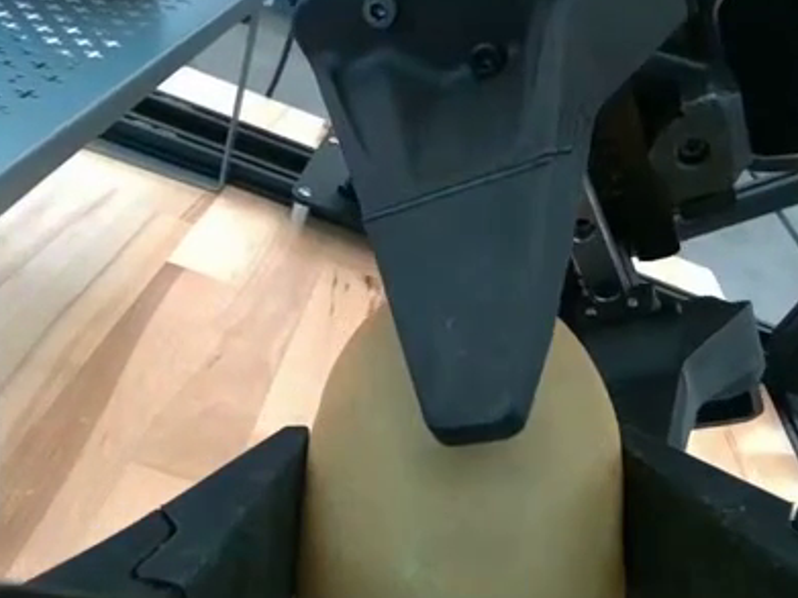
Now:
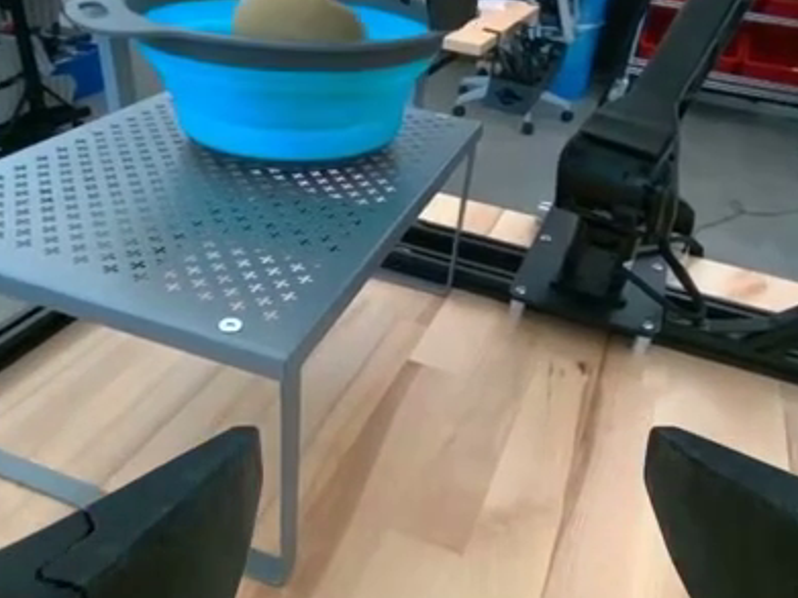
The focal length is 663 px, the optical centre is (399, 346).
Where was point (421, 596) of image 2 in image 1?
hidden
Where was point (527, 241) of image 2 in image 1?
[314, 142]
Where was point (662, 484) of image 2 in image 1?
on the gripper
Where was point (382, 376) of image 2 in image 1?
[134, 279]
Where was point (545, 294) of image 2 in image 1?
[332, 200]
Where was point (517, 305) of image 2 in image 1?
[300, 208]
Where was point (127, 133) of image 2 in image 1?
out of view
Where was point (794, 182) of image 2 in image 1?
hidden
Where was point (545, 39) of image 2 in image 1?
out of view
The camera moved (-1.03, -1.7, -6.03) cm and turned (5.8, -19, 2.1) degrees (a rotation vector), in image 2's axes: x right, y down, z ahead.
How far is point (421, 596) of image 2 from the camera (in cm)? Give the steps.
Match in image 1: hidden, so can't triangulate
Estimated depth ≈ 34.9 cm
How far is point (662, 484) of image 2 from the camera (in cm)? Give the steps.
Match in image 1: it moves with the camera, so can't triangulate
Estimated depth ≈ 10.2 cm
